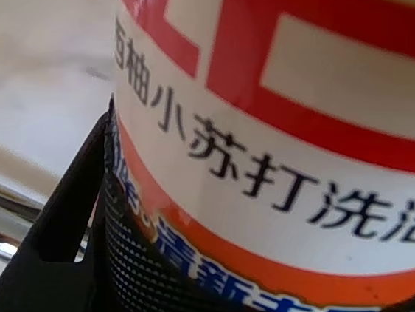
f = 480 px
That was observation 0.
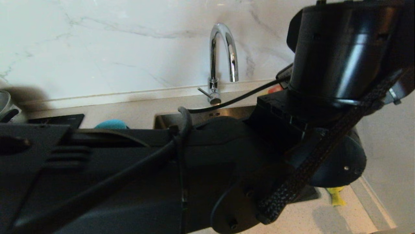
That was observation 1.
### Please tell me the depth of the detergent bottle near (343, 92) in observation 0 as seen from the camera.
It's 5 cm away.

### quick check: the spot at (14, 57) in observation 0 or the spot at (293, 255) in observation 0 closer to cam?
The spot at (293, 255) in observation 0 is nearer.

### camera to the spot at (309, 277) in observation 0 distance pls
Estimated at 6 cm.

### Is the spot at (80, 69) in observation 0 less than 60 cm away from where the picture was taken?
Yes

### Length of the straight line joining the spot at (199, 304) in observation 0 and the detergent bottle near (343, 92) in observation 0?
Best guess: 4 cm.

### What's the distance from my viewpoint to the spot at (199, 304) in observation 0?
Looks like 7 cm.

